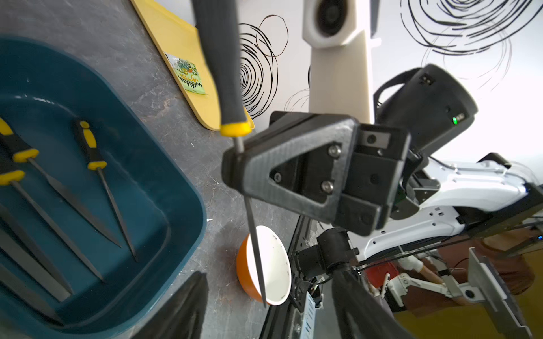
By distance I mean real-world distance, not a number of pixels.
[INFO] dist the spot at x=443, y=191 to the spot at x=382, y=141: 189 mm
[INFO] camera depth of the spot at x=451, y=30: 515 mm
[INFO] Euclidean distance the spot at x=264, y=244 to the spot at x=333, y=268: 170 mm
